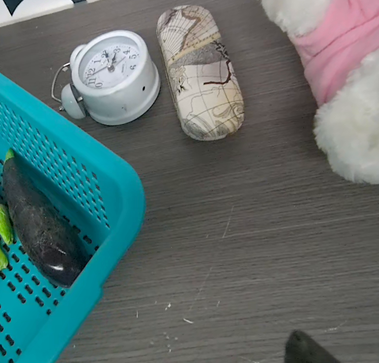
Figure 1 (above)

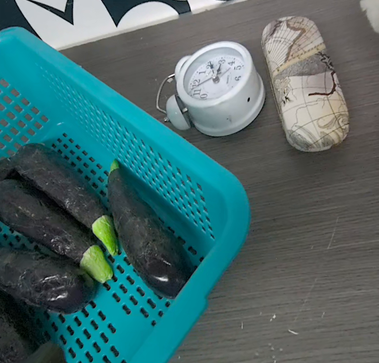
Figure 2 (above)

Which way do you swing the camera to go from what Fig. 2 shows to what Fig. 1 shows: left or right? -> right
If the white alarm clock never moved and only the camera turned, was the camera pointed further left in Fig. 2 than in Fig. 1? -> yes
